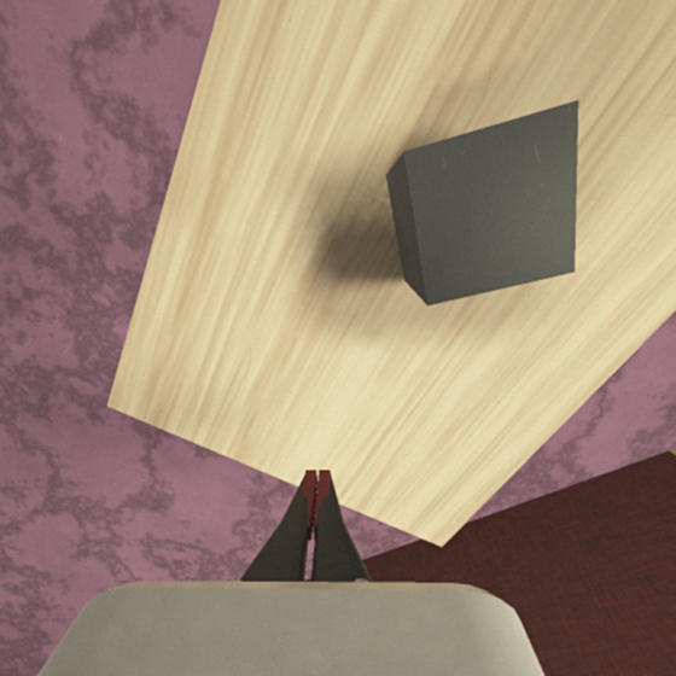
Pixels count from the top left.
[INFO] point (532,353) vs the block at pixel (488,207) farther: point (532,353)
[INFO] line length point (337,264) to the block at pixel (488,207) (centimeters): 9.2
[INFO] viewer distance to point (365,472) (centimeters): 24.7
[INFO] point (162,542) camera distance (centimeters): 28.8
